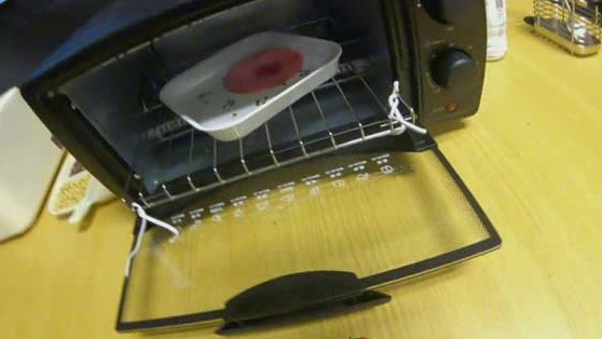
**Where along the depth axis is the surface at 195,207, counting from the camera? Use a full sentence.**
Relative to the camera, the surface at 195,207 sits at a depth of 30.2 cm.

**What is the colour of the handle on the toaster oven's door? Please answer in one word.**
Black

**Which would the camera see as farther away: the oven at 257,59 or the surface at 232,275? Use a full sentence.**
Given the oven at 257,59 and the surface at 232,275, the farther one from the lens is the oven at 257,59.

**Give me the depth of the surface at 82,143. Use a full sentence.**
By my estimate, the surface at 82,143 is 23.9 cm from the camera.

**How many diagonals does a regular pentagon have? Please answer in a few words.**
Five diagonals

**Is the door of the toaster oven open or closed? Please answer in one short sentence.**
The door of the toaster oven is open.

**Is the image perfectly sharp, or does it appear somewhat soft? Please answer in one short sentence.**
The image appears somewhat soft and slightly blurred.

